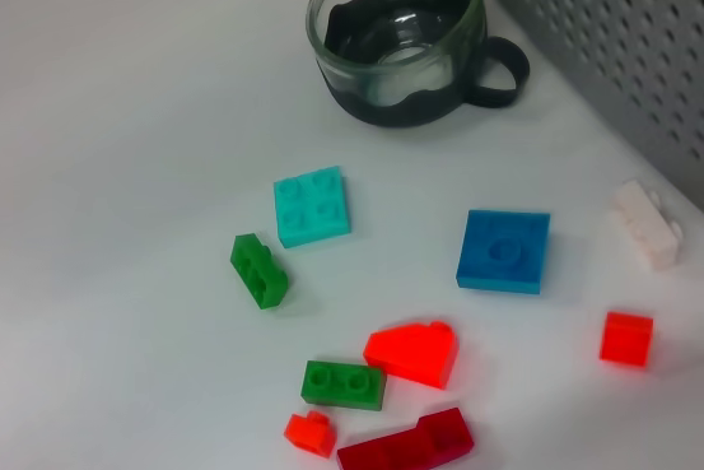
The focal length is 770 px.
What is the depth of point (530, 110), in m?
0.343
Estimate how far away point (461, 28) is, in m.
0.313
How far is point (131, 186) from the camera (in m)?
0.396
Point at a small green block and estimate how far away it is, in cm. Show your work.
Position in the image: (340, 385)
Opposite edges: (304, 381), (384, 389)
Size in the image = √((384 − 304)² + (389 − 381)²) = 80 px
True size ≈ 3.2 cm
Distance from the camera = focal length × true size / size in the image = 770 × 3.2 / 80 = 30.8 cm
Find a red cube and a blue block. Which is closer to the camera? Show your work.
Red cube: pixel (629, 331), depth ≈ 27.8 cm
Blue block: pixel (504, 242), depth ≈ 30.9 cm
Compare the depths: 27.8 < 30.9
Answer: red cube
